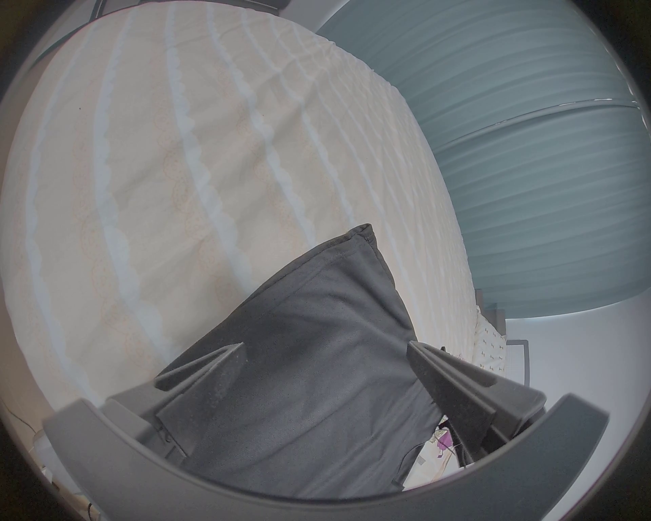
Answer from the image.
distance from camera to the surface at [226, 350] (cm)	7.9
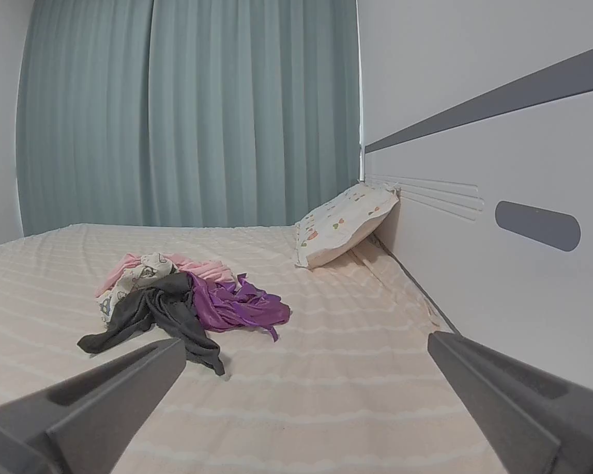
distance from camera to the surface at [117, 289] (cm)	59.2
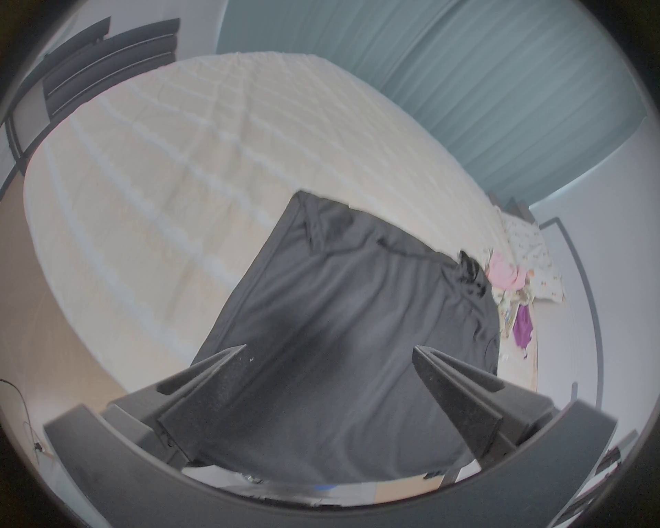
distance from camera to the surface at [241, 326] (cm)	14.4
